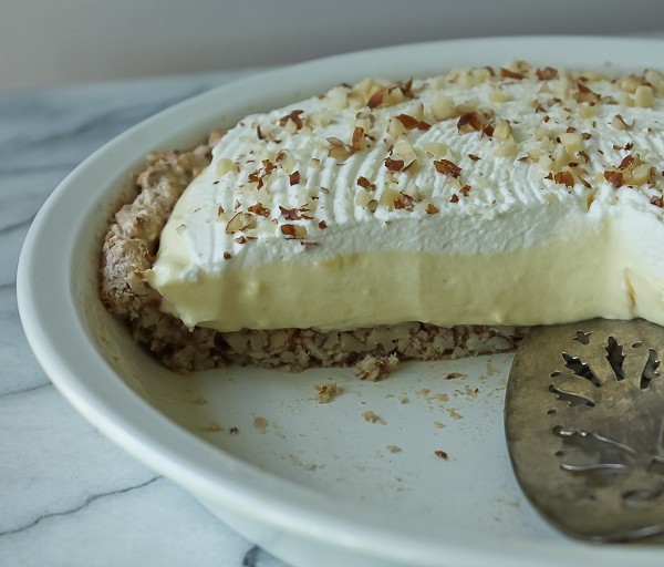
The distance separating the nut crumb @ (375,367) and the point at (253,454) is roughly 1.6 in.
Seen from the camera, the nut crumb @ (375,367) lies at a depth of 13.5 in.
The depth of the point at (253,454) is 12.6 in.
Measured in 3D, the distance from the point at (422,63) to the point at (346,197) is 4.0 in.
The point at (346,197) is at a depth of 13.3 in.
